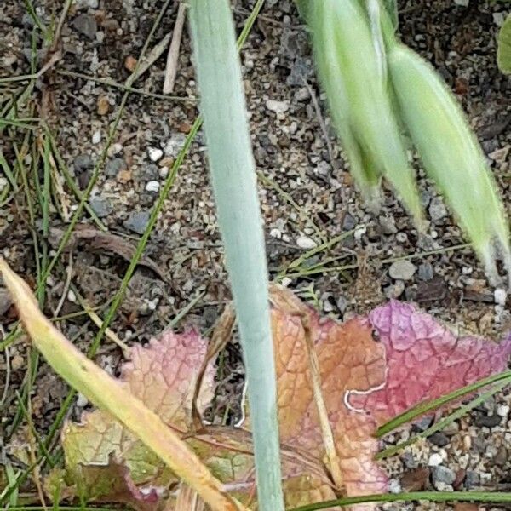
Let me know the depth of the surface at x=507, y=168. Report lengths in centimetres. Approximately 25.2 cm
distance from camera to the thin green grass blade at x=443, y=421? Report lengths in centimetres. Approximately 20.6 cm
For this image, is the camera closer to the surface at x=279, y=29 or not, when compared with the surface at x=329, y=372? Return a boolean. False
